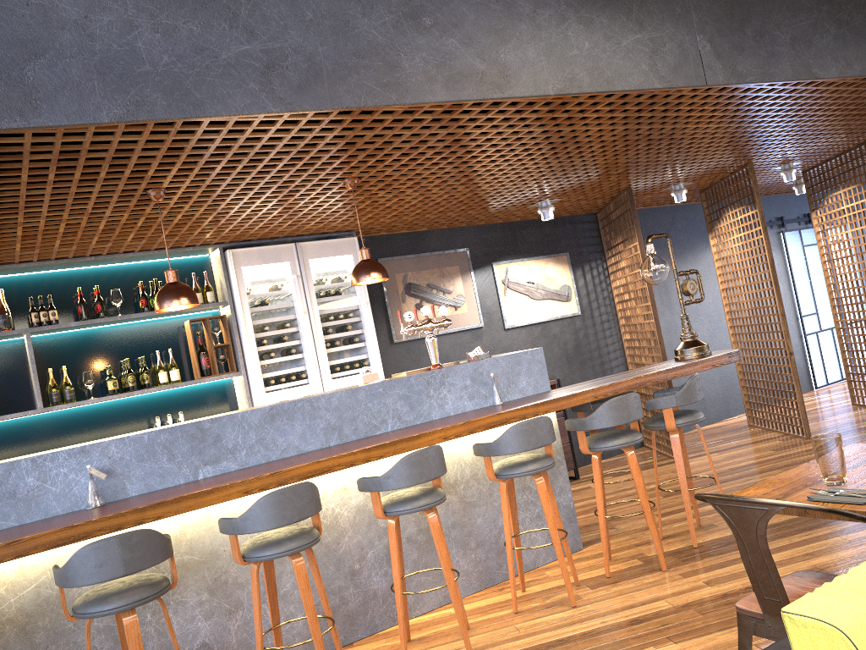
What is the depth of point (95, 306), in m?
5.688
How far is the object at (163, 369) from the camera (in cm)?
587.0
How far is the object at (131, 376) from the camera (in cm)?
566.4
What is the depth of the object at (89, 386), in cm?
555.6
